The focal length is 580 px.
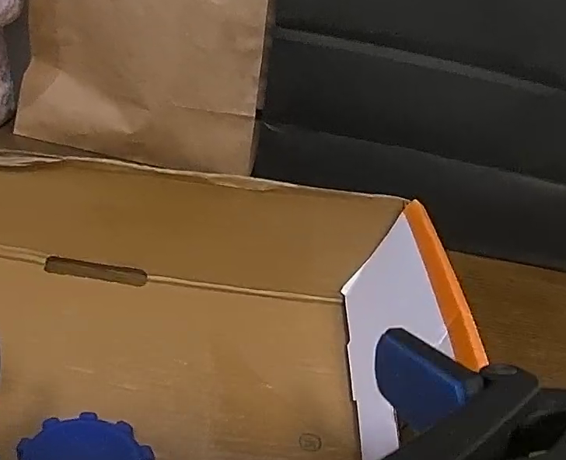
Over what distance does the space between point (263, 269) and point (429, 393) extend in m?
0.207

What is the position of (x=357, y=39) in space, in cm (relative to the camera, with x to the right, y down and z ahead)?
(4.9, -11.8, 34.8)

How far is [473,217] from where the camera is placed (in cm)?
39.1

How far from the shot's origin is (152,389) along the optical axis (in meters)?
0.251

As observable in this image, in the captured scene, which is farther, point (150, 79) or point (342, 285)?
point (150, 79)

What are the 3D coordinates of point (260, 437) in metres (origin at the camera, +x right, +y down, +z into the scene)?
(-0.008, 0.090, 0.239)

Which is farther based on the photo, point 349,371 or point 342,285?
point 342,285

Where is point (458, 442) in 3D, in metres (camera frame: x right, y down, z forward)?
(0.025, 0.029, 0.073)

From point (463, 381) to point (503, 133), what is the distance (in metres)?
0.297

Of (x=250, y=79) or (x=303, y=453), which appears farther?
(x=250, y=79)

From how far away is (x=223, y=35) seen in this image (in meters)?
0.393

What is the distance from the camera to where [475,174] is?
0.377 meters

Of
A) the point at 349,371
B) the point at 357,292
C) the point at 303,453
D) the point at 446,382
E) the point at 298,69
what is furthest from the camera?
the point at 298,69

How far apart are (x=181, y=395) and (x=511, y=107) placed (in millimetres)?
268

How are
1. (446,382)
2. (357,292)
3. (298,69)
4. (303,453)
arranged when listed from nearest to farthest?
(446,382), (303,453), (357,292), (298,69)

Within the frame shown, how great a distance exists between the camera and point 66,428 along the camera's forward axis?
0.661 feet

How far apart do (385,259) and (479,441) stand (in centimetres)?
22.3

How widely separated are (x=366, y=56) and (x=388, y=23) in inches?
1.00

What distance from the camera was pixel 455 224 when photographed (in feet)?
1.297

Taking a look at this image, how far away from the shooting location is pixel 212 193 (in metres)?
0.291

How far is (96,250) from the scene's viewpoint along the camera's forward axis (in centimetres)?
31.0

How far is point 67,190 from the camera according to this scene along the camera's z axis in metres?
0.290

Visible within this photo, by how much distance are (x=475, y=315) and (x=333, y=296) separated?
0.306 ft
